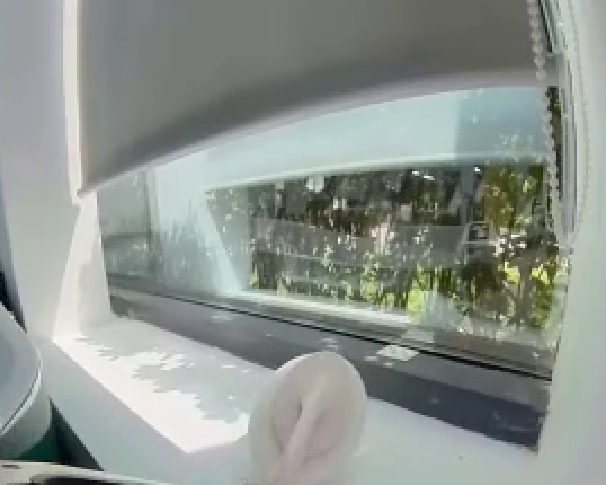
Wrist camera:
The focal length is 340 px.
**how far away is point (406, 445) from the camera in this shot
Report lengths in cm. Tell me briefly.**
Point (406, 445) sits about 30.3 centimeters away.

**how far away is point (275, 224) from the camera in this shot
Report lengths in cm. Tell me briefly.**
Point (275, 224) sits about 77.3 centimeters away.

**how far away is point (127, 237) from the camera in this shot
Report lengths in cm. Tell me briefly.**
Point (127, 237) sits about 97.1 centimeters away.

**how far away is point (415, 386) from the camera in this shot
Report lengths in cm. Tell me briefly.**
Point (415, 386) sits about 37.2 centimeters away.

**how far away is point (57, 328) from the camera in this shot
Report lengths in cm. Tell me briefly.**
Point (57, 328) sits about 62.6 centimeters away.

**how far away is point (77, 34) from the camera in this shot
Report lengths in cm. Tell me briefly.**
Point (77, 34) sits about 63.0 centimeters away.

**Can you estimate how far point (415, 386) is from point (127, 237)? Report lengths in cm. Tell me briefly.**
roughly 92.3 centimeters

